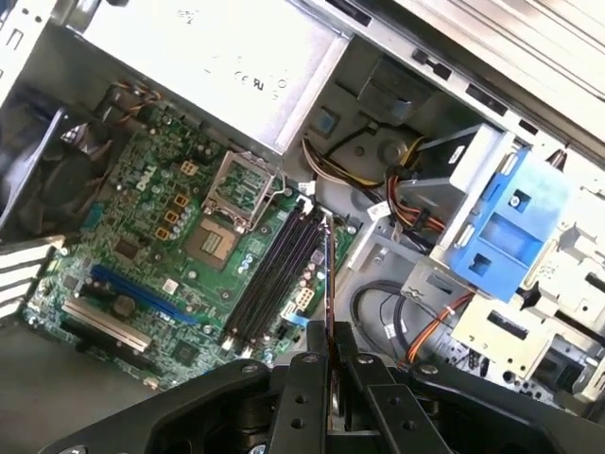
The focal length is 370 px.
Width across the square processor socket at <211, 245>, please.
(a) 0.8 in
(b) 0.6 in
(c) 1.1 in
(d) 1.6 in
d

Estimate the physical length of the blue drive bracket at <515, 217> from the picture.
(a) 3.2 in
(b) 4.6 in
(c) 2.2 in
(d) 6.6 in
a

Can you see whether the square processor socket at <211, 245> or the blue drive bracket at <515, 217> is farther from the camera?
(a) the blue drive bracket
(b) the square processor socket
b

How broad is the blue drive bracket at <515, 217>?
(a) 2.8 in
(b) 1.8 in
b

